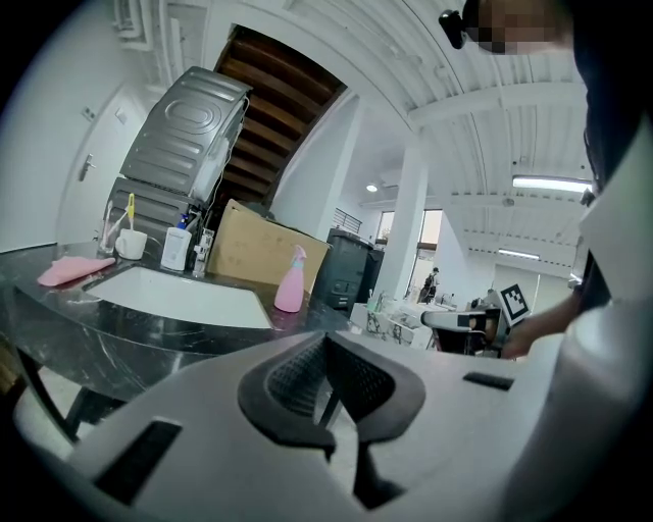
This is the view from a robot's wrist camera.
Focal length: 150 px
closer: the brown box at pixel (256, 251) or pixel (358, 298):
The brown box at pixel (256, 251).
range to the pink spray bottle at pixel (291, 281):
0.5 m.
pixel (353, 238) depth from viewpoint:
1.4 m.
